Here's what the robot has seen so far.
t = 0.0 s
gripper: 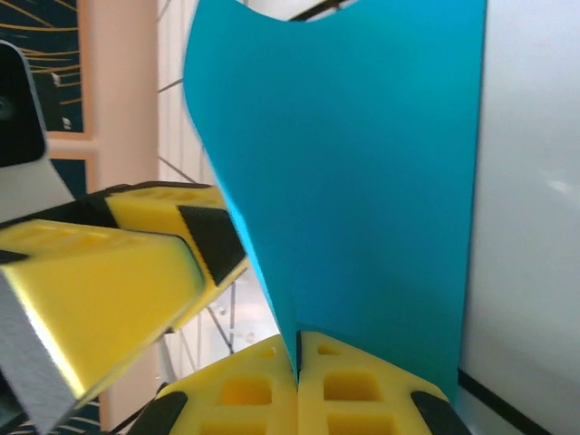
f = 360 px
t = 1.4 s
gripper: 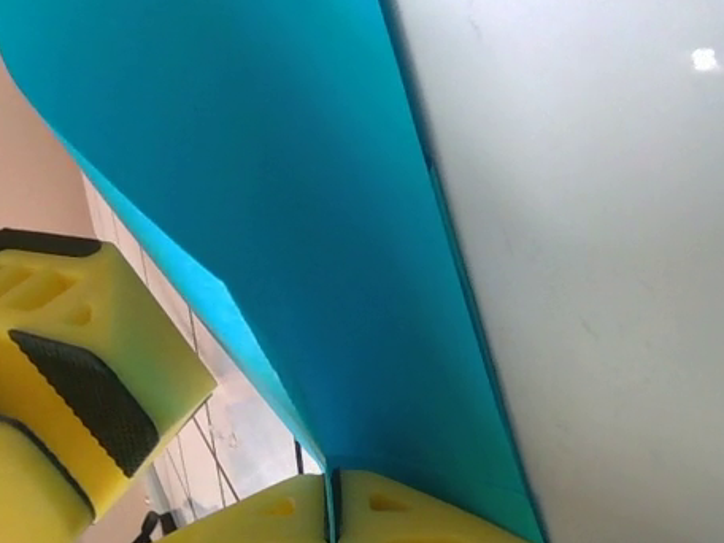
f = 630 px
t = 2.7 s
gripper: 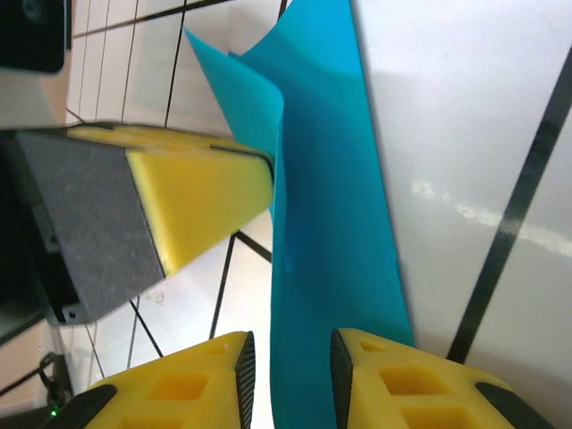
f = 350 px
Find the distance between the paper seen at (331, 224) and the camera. 11.0 cm.
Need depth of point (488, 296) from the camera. 7.6 cm.
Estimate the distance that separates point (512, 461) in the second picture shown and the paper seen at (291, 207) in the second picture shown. 4.1 cm.
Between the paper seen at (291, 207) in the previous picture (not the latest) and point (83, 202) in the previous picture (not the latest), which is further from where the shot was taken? Point (83, 202) in the previous picture (not the latest).
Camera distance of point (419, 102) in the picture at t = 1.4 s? 7.1 cm.
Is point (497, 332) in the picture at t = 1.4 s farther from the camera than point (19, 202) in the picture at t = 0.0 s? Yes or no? No.
